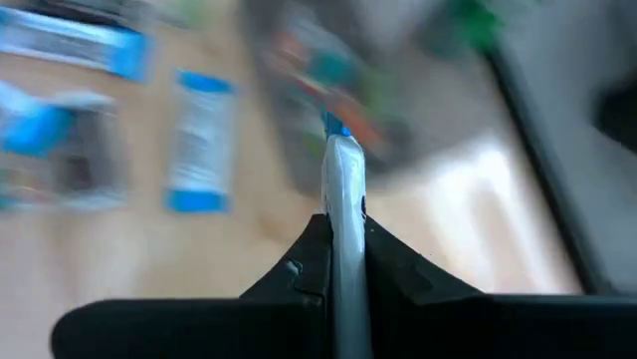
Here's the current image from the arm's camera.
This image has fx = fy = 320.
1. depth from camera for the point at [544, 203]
approximately 0.328 m
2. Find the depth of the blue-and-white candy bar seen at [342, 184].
approximately 0.092 m
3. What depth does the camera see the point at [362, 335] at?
approximately 0.075 m
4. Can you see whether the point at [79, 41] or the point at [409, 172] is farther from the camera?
the point at [409, 172]
